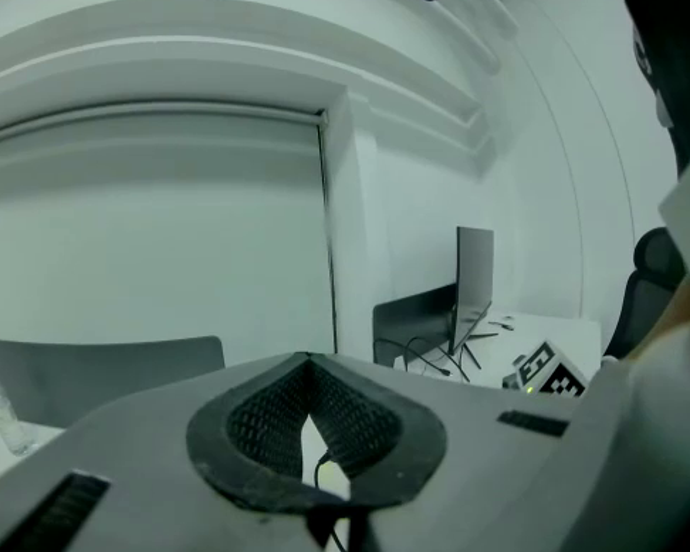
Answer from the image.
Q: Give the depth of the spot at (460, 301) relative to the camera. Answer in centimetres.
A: It's about 58.8 centimetres away.
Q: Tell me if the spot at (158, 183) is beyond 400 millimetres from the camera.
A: Yes
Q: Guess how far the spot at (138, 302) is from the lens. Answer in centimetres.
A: It's roughly 50.1 centimetres from the lens.
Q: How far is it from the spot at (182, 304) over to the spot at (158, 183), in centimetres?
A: About 41.9 centimetres apart.
